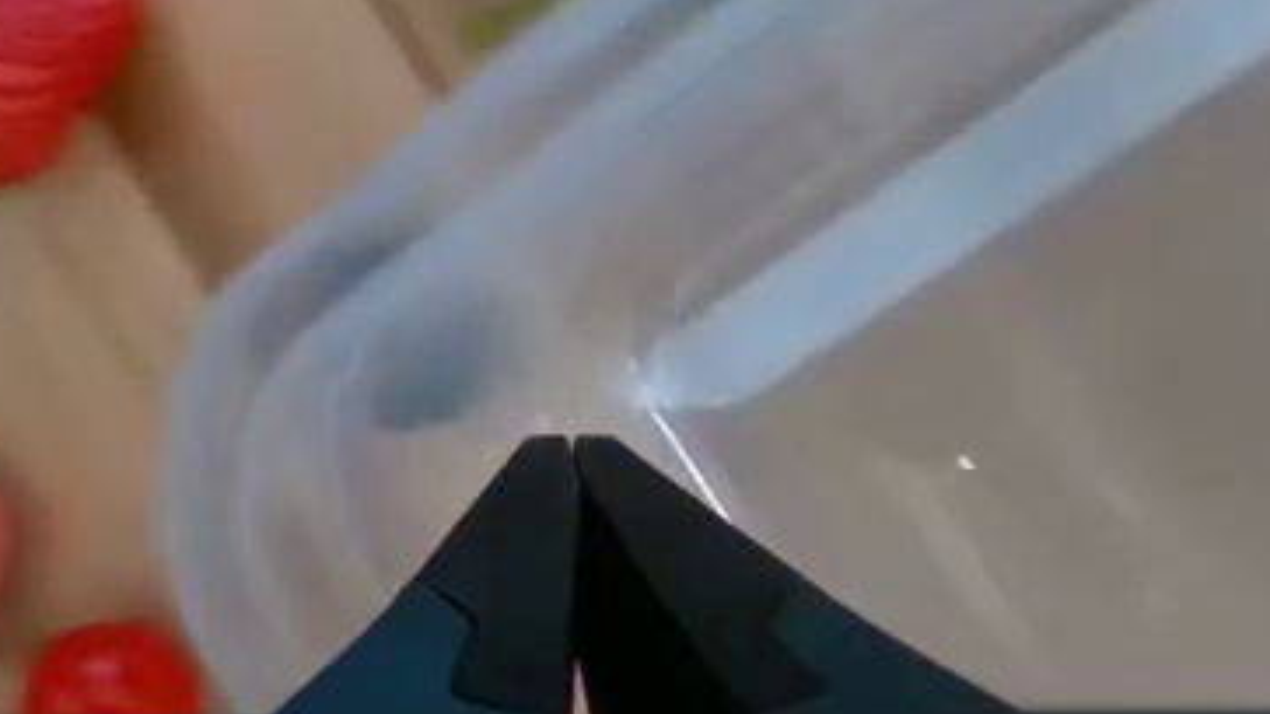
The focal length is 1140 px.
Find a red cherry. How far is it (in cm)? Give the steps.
Position in the image: (113, 670)
Endpoints: (29, 672), (197, 672)
Apparent size = 197 − 29 = 168 px
Physical size ≈ 2.7 cm
Distance = focal length × physical size / apparent size = 1140 × 2.7 / 168 = 18.3 cm
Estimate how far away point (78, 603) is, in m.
0.178
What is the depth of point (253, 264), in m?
0.157
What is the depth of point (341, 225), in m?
0.152
